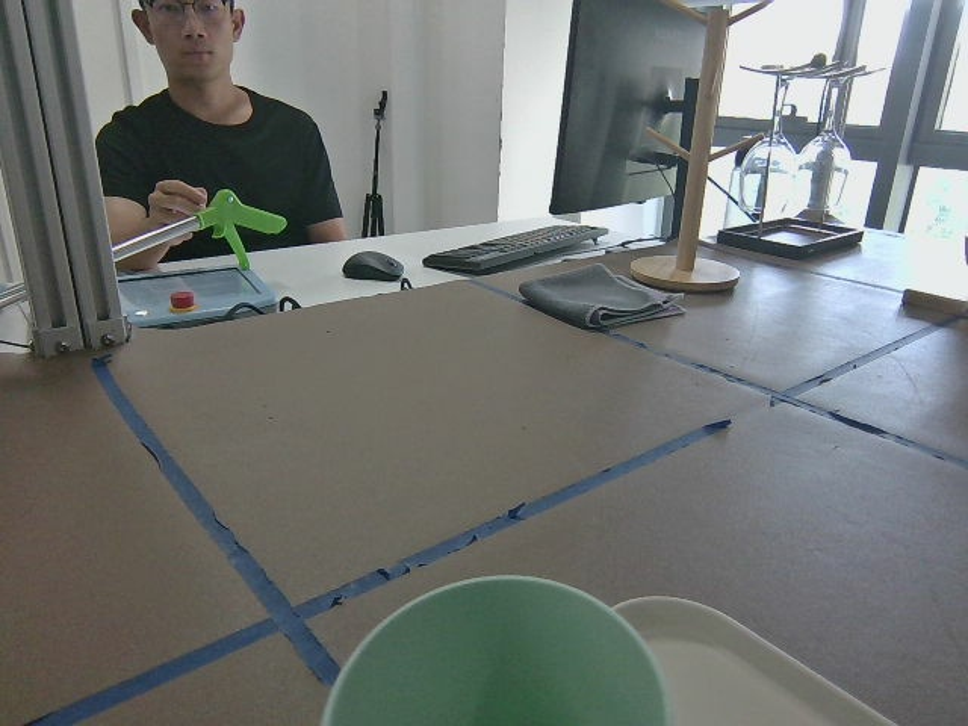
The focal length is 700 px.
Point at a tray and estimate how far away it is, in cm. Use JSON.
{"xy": [791, 238], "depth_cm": 104.5}
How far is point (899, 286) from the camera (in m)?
0.847
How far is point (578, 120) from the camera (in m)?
1.009
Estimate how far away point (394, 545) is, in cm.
34.8
